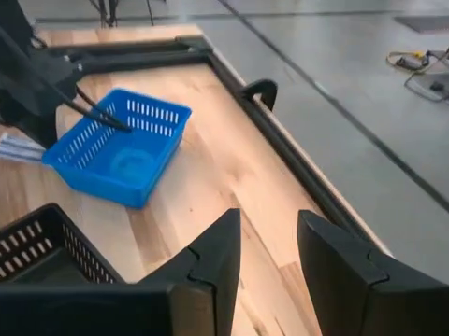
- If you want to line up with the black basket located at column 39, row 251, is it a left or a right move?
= left
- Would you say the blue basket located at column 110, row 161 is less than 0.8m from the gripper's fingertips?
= yep
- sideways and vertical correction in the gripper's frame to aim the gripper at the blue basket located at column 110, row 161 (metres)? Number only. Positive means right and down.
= -0.180, +0.074
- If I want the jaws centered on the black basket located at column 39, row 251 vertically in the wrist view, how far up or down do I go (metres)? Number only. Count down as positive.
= +0.120
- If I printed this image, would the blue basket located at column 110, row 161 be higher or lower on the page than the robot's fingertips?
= higher
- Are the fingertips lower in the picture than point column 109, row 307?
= nope
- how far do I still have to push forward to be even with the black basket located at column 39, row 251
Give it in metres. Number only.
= 0.146
